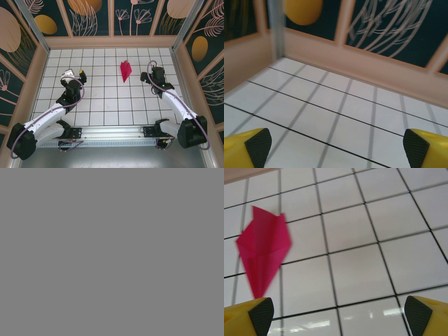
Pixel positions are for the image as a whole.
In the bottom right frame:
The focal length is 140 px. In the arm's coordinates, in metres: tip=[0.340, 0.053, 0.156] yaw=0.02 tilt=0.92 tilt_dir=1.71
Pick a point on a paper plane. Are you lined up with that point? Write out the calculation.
Paper plane: pixel (263, 255)
Spot straight below the gripper: (353, 312)
Offset right in the picture: about -0.174 m
Offset up in the picture: about 0.109 m
Picture right, in the arm's axes = (cos(yaw), sin(yaw)) = (cos(0.02), sin(0.02)) = (1.000, 0.020)
Picture up, in the arm's axes = (-sin(yaw), cos(yaw)) = (-0.020, 1.000)
Move = offset right * picture right + offset up * picture up = -0.174 * (1.000, 0.020) + 0.109 * (-0.020, 1.000) = (-0.176, 0.106) m
Goal = tip + move = (0.340, 0.053) + (-0.176, 0.106) = (0.164, 0.159) m
Distance to move = sqrt((-0.176)^2 + 0.106^2) = 0.205 m
Lined up (within 0.02 m)? 0.205 >= 0.02, so no
